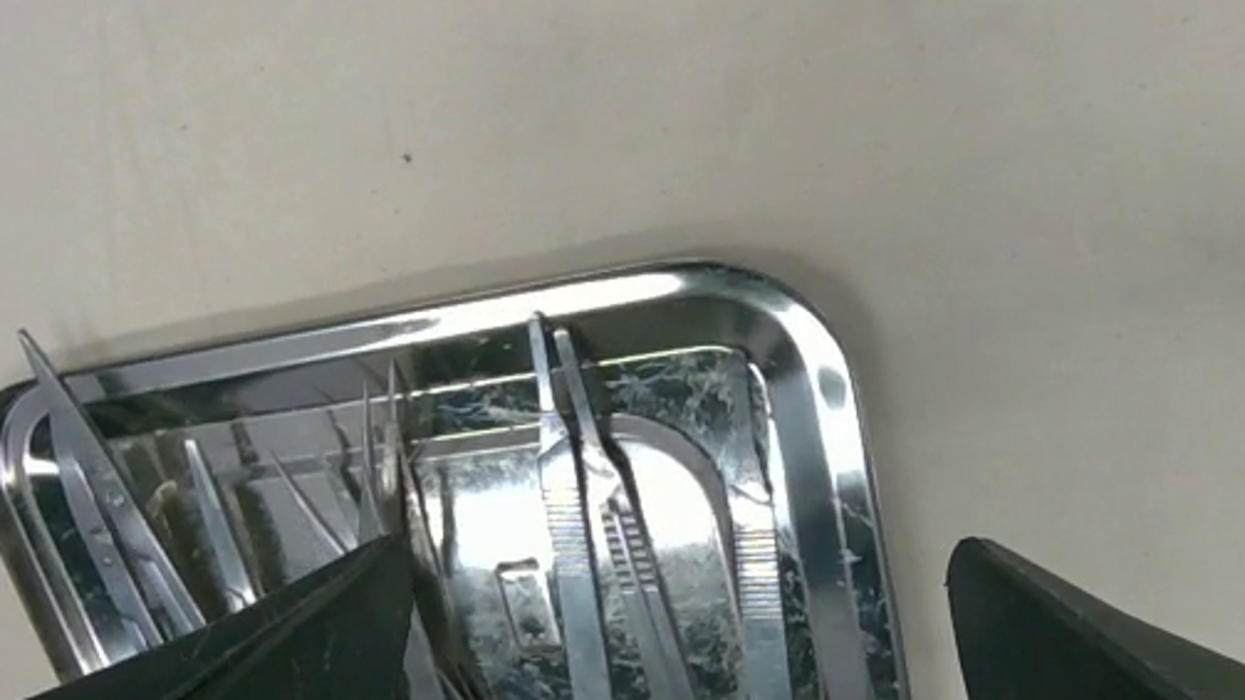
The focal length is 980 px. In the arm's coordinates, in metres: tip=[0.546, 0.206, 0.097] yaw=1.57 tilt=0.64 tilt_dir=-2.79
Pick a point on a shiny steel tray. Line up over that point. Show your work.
Shiny steel tray: pixel (726, 392)
Going straight down, the gripper lands at: (766, 435)
Offset right in the image ≈ -0.009 m
Offset up in the image ≈ 0.010 m
Image right, in the arm's axes = (cos(yaw), sin(yaw)) = (cos(1.57), sin(1.57)) = (0.001, 1.000)
Image up, in the arm's axes = (-sin(yaw), cos(yaw)) = (-1.000, 0.001)
Move = offset right × image right + offset up × image up = -0.009 × (0.001, 1.000) + 0.010 × (-1.000, 0.001) = (-0.010, -0.009) m
Goal = tip + move = (0.546, 0.206) + (-0.010, -0.009) = (0.536, 0.197) m
Length of the move = √((-0.010)² + (-0.009)²) = 0.013 m
Lined up before moving (within 0.02 m)? 0.013 < 0.02, so yes
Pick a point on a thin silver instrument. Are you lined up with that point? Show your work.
Thin silver instrument: pixel (582, 622)
Going straight down, the gripper lands at: (766, 435)
Offset right in the image ≈ -0.046 m
Offset up in the image ≈ -0.053 m
Image right, in the arm's axes = (cos(yaw), sin(yaw)) = (cos(1.57), sin(1.57)) = (0.001, 1.000)
Image up, in the arm's axes = (-sin(yaw), cos(yaw)) = (-1.000, 0.001)
Move = offset right × image right + offset up × image up = -0.046 × (0.001, 1.000) + (-0.053) × (-1.000, 0.001) = (0.053, -0.046) m
Goal = tip + move = (0.546, 0.206) + (0.053, -0.046) = (0.599, 0.160) m
Length of the move = √(0.053² + (-0.046)²) = 0.070 m
Lined up (within 0.02 m)? 0.070 ≥ 0.02, so no
